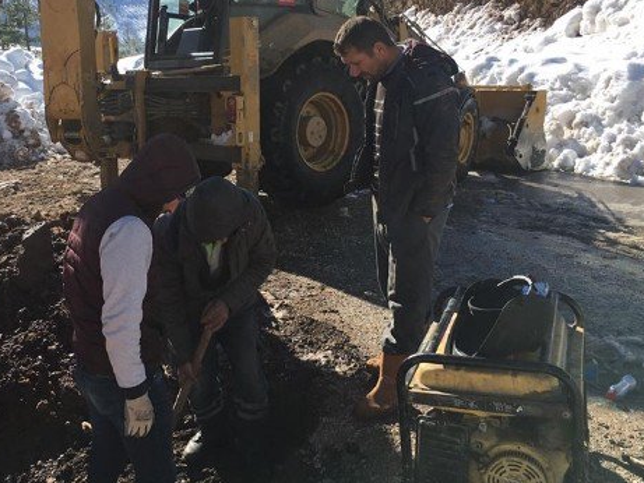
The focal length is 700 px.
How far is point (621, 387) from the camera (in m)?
3.555
